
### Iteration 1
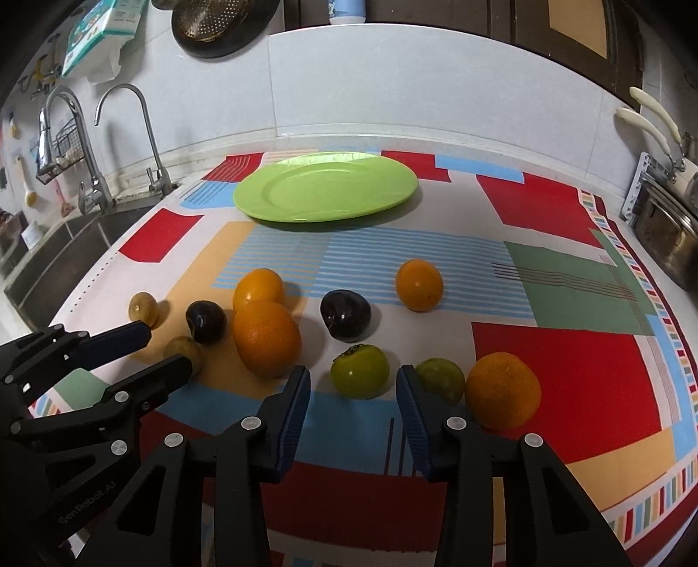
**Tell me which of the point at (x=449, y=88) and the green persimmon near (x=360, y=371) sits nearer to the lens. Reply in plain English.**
The green persimmon near (x=360, y=371), it seems.

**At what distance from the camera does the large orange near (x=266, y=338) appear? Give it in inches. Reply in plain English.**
Estimated at 4.8 inches.


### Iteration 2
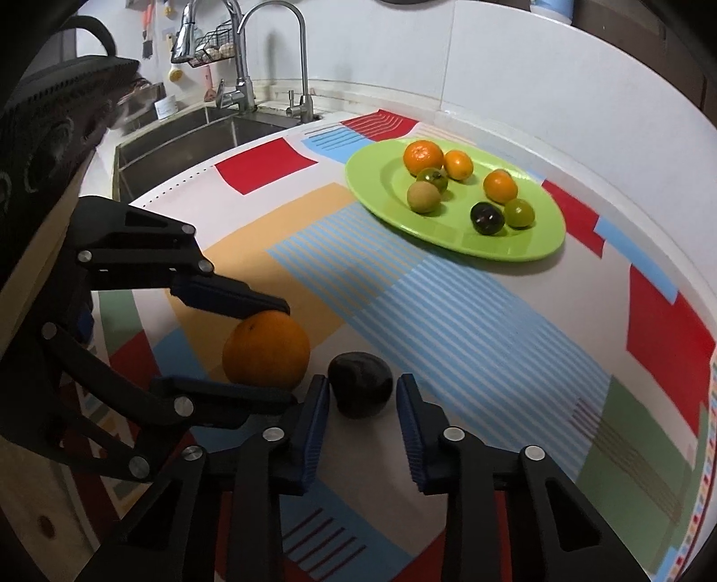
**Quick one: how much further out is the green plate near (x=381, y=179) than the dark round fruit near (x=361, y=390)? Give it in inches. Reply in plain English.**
5.1 inches, approximately.

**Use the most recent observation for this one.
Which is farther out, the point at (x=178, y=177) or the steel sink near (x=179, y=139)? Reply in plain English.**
The steel sink near (x=179, y=139) sits farther back.


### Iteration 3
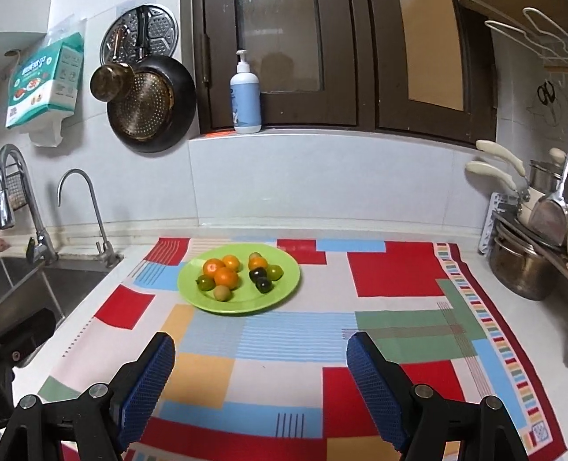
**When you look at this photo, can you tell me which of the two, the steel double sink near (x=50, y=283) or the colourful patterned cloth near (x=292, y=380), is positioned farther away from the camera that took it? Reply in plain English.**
Farther: the steel double sink

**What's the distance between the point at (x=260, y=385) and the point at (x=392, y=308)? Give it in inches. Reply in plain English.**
The distance is about 9.7 inches.

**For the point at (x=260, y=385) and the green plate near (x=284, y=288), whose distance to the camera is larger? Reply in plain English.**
My answer is the green plate near (x=284, y=288).

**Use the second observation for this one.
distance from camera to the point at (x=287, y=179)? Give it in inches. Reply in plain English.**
About 10.0 inches from the camera.

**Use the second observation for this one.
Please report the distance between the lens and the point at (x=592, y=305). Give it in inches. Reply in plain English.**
The camera is 6.8 inches from the point at (x=592, y=305).

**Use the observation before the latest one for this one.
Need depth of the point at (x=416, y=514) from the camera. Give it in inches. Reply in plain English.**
The camera is 3.8 inches from the point at (x=416, y=514).

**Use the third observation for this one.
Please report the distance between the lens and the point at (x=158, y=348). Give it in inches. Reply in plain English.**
Depth: 3.5 inches.

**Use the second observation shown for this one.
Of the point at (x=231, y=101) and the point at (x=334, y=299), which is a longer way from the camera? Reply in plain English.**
The point at (x=231, y=101) sits farther back.

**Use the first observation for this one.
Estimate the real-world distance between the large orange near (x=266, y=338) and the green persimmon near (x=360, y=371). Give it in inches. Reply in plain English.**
Roughly 1.8 inches.

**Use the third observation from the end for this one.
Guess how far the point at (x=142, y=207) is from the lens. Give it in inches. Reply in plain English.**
I'd say 15.7 inches.

